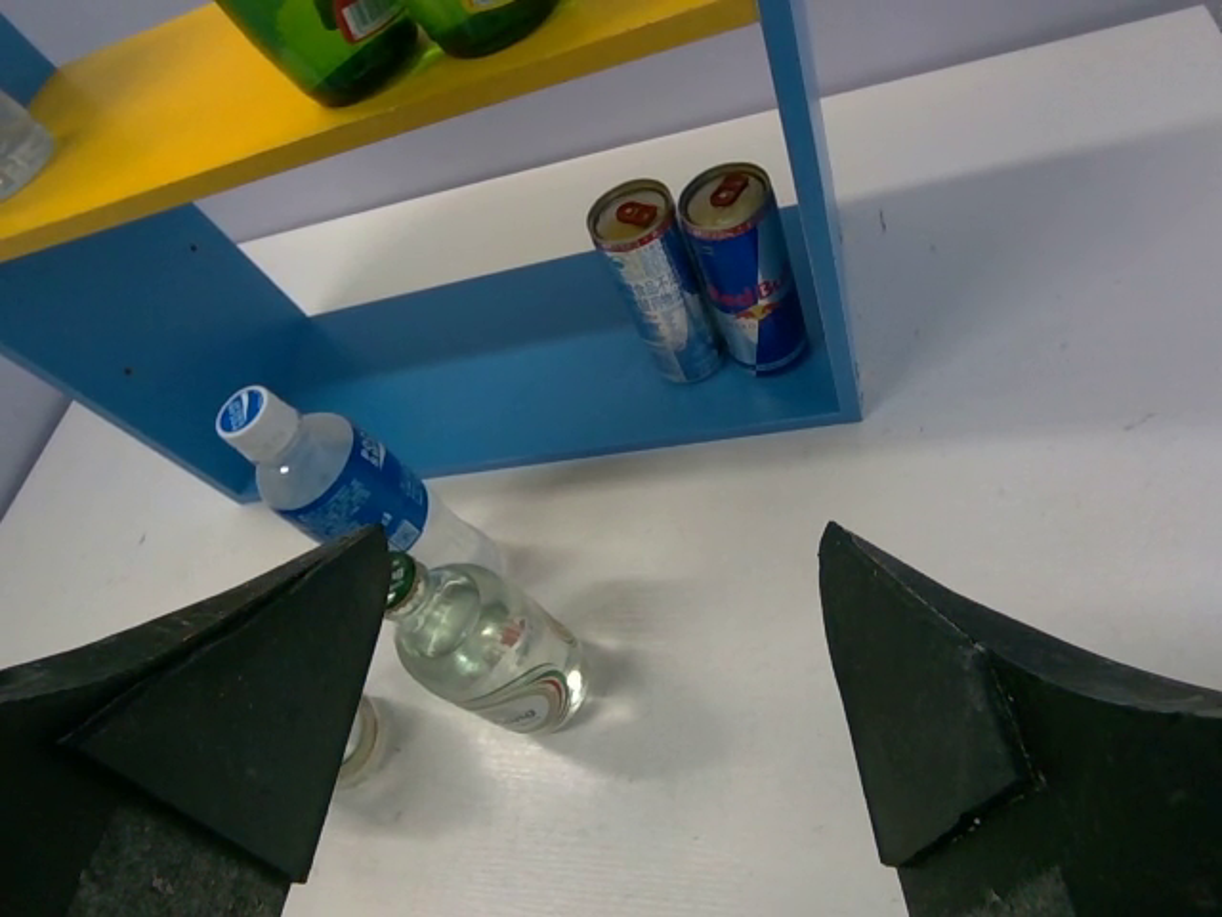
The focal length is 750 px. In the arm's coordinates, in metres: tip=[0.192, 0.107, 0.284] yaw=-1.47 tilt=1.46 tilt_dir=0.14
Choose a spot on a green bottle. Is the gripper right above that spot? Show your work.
Green bottle: at (340, 48)
Going straight down, the gripper lands at: (817, 782)
Gap right in the image ≈ -0.115 m
Gap up in the image ≈ 0.237 m
Image right, in the arm's axes = (cos(yaw), sin(yaw)) = (cos(-1.47), sin(-1.47)) = (0.101, -0.995)
Image up, in the arm's axes = (-sin(yaw), cos(yaw)) = (0.995, 0.101)
Move = gap right × image right + gap up × image up = -0.115 × (0.101, -0.995) + 0.237 × (0.995, 0.101) = (0.224, 0.138) m
Goal = tip + move = (0.192, 0.107) + (0.224, 0.138) = (0.416, 0.245) m
Length of the move = √(0.224² + 0.138²) = 0.263 m
Lined up (within 0.02 m)? 0.263 ≥ 0.02, so no
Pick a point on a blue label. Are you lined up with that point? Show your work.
Blue label: at (375, 491)
Going straight down, the gripper lands at: (817, 782)
Gap right in the image ≈ -0.189 m
Gap up in the image ≈ 0.129 m
Image right, in the arm's axes = (cos(yaw), sin(yaw)) = (cos(-1.47), sin(-1.47)) = (0.101, -0.995)
Image up, in the arm's axes = (-sin(yaw), cos(yaw)) = (0.995, 0.101)
Move = gap right × image right + gap up × image up = -0.189 × (0.101, -0.995) + 0.129 × (0.995, 0.101) = (0.109, 0.201) m
Goal = tip + move = (0.192, 0.107) + (0.109, 0.201) = (0.301, 0.308) m
Length of the move = √(0.109² + 0.201²) = 0.229 m
Lined up (within 0.02 m)? 0.229 ≥ 0.02, so no
